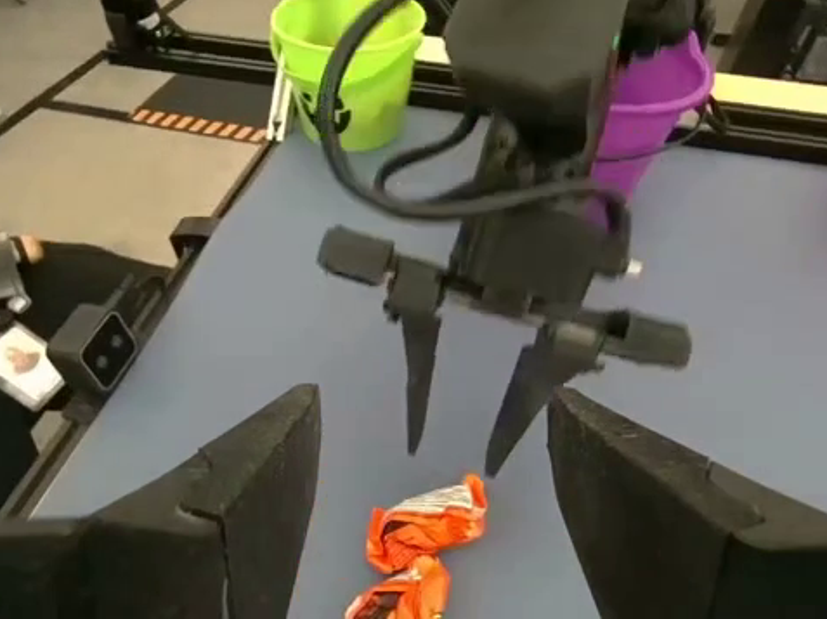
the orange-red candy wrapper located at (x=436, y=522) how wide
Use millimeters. ~31 mm
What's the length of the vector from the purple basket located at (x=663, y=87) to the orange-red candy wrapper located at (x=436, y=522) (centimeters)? ~39.7 cm
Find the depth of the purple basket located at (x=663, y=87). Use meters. ~0.465 m
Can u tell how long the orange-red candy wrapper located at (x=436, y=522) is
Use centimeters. ~7.3 cm
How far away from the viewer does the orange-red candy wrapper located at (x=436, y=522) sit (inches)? ~12.2 in
